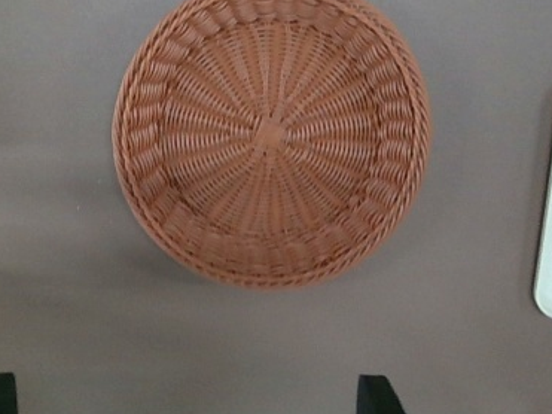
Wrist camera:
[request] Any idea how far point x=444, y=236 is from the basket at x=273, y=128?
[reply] 22.2 centimeters.
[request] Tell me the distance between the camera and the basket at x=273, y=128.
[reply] 57.1 centimeters.
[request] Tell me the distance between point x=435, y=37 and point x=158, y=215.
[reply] 32.4 centimeters.
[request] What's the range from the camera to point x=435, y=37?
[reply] 58.1 centimeters.
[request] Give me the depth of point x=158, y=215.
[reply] 55.3 centimeters.
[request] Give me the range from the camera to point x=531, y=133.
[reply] 61.6 centimeters.
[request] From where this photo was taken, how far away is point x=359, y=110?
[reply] 57.8 centimeters.
